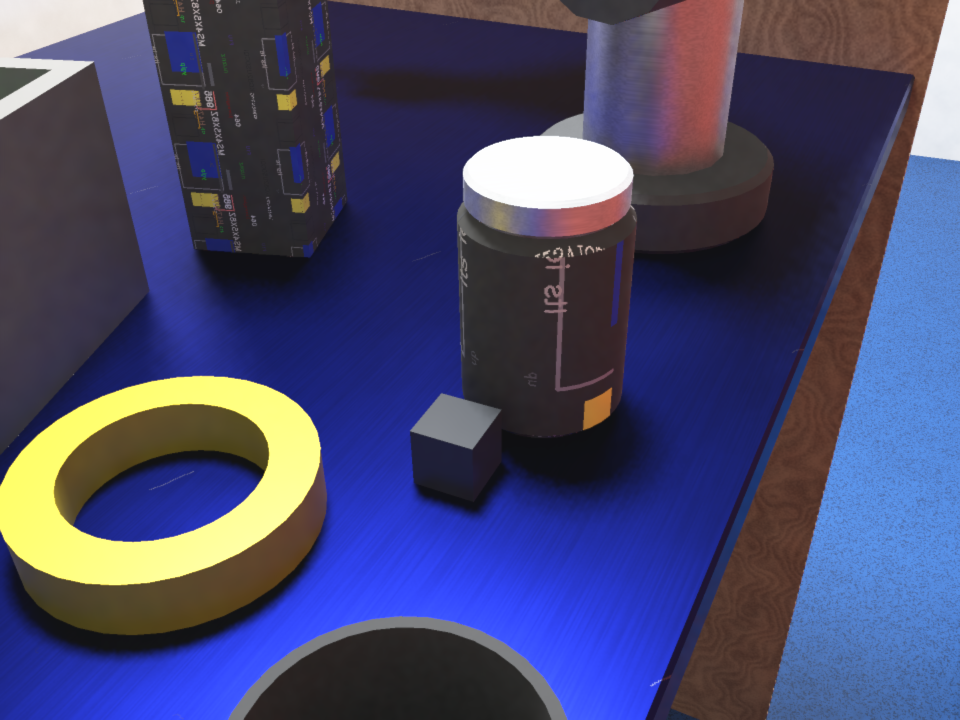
To grasp the jar near (545, 282), what opening width is needed? Measure in cm.
Answer: Somewhere near 6.6 centimetres.
Estimate the physical length of the jar near (545, 282) from the picture. Measure in cm.
Answer: around 12.0 centimetres
Work out how far the jar near (545, 282) is from the roll of tape near (177, 565). Measure in cm.
Answer: It's about 15.9 centimetres.
Distance of the cube near (456, 446) from the lens? Measure in cm.
Answer: Estimated at 35.6 centimetres.
Need depth of the roll of tape near (177, 565) from the camera. Measure in cm.
Answer: Around 31.1 centimetres.
